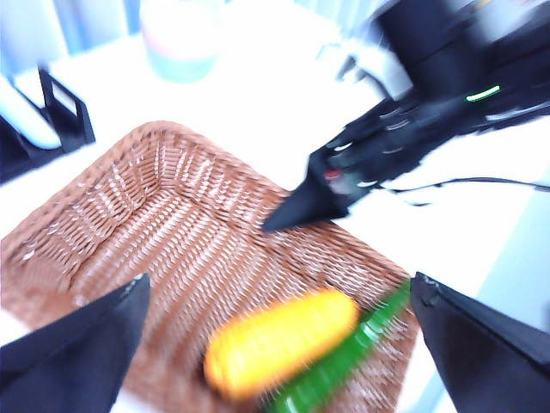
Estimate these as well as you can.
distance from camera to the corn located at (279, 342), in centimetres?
29.4 centimetres

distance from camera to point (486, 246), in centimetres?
57.5 centimetres

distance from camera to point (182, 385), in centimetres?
27.9 centimetres

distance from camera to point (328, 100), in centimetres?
76.2 centimetres

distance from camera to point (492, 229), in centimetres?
59.9 centimetres

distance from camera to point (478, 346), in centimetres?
8.0 centimetres

